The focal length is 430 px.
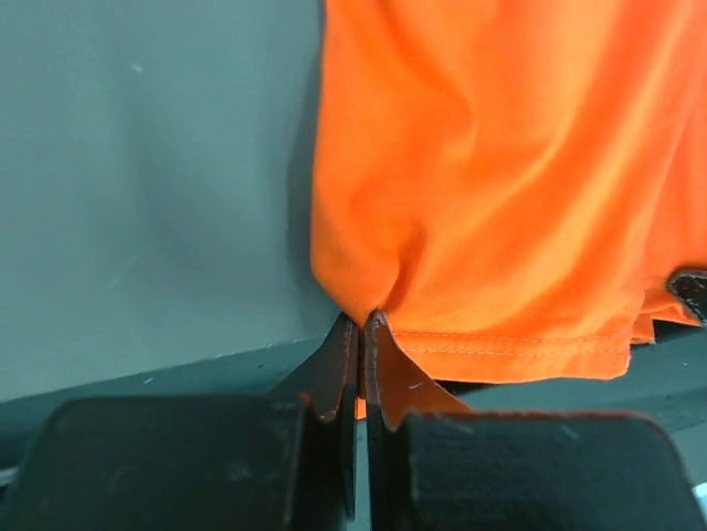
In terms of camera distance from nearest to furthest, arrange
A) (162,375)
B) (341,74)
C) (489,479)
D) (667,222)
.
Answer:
(489,479) → (341,74) → (162,375) → (667,222)

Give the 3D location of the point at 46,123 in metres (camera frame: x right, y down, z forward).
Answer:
(-0.081, -0.037, 0.111)

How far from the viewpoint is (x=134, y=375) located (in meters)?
0.14

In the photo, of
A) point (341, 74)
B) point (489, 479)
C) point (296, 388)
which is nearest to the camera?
point (489, 479)

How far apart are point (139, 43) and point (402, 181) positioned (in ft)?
0.27

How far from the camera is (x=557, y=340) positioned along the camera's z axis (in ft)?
0.55

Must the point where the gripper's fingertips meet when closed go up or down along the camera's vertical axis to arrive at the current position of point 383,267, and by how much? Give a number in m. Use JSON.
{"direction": "up", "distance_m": 0.019}

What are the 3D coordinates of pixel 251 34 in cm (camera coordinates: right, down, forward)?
(-3.0, -6.4, 11.9)

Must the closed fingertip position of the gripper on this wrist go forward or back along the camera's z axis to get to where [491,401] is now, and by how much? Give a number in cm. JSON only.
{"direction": "forward", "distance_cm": 4.6}

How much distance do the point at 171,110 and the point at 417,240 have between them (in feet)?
0.27

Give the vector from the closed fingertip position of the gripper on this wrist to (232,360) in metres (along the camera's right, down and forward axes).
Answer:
(-0.045, 0.014, 0.001)

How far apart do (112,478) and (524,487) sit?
0.096 ft

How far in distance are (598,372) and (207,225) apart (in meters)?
0.16

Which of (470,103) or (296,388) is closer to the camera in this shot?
(296,388)

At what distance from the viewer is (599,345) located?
0.17 meters

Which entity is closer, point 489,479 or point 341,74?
point 489,479

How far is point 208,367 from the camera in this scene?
0.15 meters

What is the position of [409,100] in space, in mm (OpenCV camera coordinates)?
(15, -50, 131)

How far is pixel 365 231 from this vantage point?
13.5cm

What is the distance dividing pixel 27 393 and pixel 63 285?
0.124 feet

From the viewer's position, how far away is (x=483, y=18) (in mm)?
127

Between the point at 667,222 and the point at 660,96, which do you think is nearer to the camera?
the point at 660,96

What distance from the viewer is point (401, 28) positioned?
123mm

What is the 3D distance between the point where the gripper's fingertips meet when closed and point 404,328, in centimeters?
1.5

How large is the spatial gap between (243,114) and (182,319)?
67 mm

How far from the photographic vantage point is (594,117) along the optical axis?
0.486 feet

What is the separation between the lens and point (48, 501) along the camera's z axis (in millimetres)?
30
